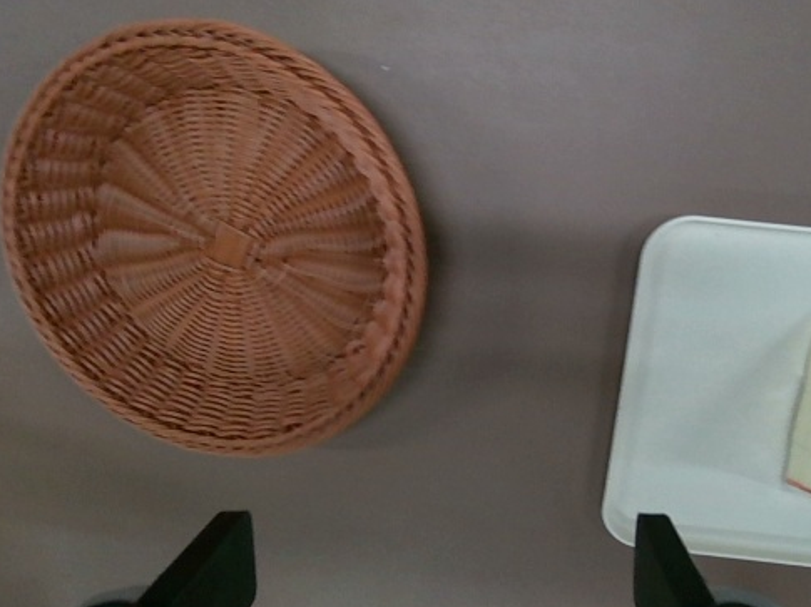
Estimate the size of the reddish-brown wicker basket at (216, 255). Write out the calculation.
True size ≈ 28.7 cm
Opposite edges: (52, 74), (376, 398)
Size in pixels = sqrt((376 - 52)^2 + (398 - 74)^2) = 458 px
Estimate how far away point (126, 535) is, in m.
0.57
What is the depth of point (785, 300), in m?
0.46
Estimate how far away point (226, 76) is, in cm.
41.9
